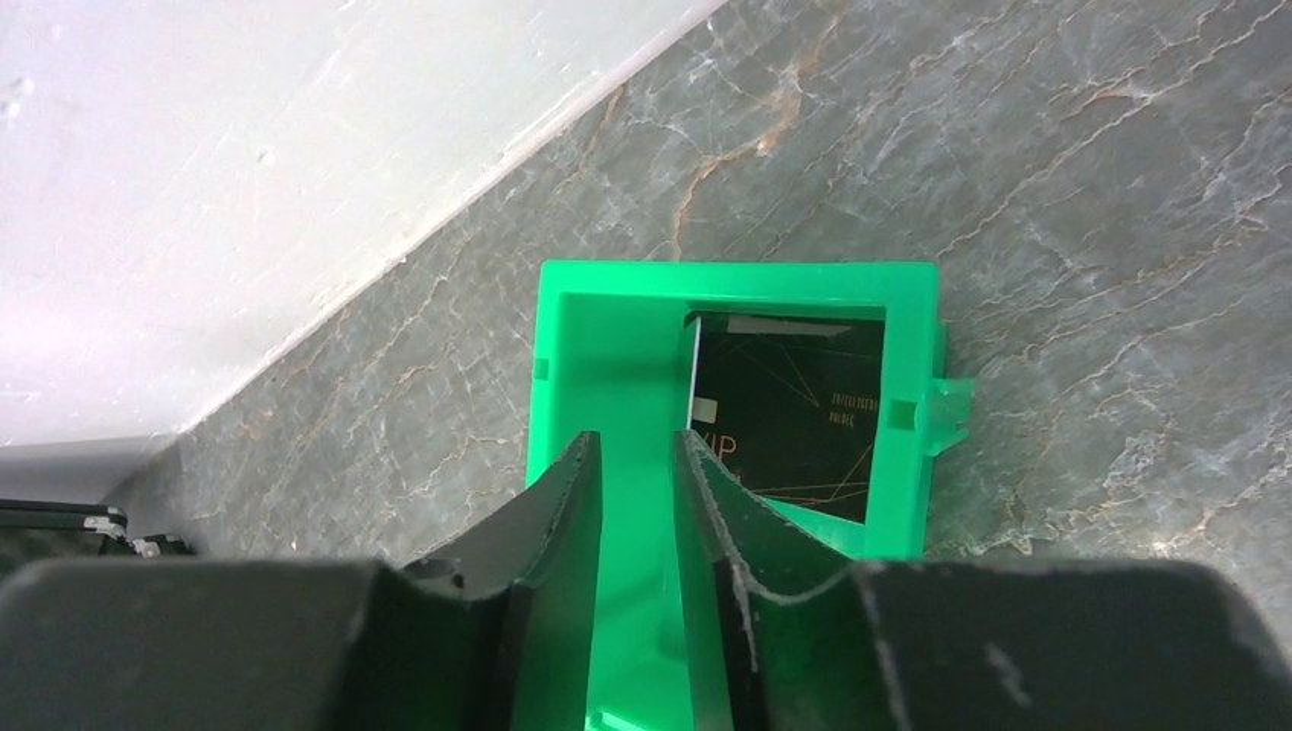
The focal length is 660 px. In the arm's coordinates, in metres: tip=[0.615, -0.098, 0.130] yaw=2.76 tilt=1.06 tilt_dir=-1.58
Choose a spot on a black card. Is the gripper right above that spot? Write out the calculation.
Black card: pixel (786, 372)
Going straight down, the gripper lands at: (786, 433)
Error right in the image ≈ 0.000 m
Error up in the image ≈ 0.021 m
Image right, in the arm's axes = (cos(yaw), sin(yaw)) = (cos(2.76), sin(2.76)) = (-0.928, 0.372)
Image up, in the arm's axes = (-sin(yaw), cos(yaw)) = (-0.372, -0.928)
Move = error right × image right + error up × image up = 0.000 × (-0.928, 0.372) + 0.021 × (-0.372, -0.928) = (-0.008, -0.019) m
New position = tip + move = (0.615, -0.098) + (-0.008, -0.019) = (0.607, -0.117) m
Distance to move = √((-0.008)² + (-0.019)²) = 0.021 m
Lined up (within 0.02 m)? 0.021 ≥ 0.02, so no
